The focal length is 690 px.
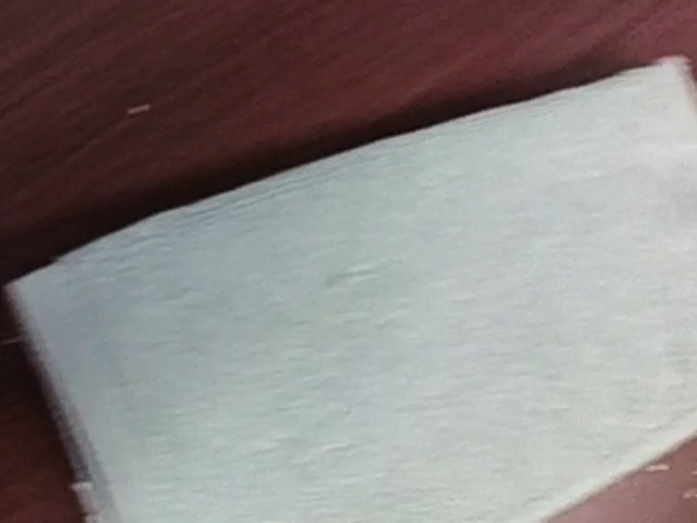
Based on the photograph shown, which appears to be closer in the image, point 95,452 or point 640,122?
point 95,452

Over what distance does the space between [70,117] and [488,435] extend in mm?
169

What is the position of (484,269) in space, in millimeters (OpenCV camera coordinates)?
(45, 3, 223)

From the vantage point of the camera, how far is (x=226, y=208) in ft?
0.63

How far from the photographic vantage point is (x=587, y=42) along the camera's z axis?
0.887 feet

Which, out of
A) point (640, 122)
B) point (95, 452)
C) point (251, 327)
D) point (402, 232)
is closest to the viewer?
point (95, 452)

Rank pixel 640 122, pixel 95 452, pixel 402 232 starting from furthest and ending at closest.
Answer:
pixel 640 122
pixel 402 232
pixel 95 452

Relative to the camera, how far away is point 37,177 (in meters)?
0.20

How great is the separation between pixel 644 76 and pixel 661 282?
0.08 m

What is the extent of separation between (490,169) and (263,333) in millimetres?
92

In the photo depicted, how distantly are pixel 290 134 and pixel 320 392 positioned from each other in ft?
0.28

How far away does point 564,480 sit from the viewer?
0.22 m

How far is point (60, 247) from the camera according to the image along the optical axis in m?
0.20

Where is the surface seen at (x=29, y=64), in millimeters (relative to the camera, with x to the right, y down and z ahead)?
(-105, -64, 203)

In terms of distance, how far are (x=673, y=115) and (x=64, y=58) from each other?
8.79 inches

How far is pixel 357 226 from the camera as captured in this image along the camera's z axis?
0.21 metres

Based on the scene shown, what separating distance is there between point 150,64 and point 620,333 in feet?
0.61

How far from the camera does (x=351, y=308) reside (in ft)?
0.68

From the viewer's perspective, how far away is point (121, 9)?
0.707 ft

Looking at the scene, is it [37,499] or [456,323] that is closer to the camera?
[37,499]

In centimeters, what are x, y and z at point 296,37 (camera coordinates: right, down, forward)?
(-1.8, -7.8, 23.2)

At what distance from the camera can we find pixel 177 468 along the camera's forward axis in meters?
0.18

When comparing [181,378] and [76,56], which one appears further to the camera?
[76,56]
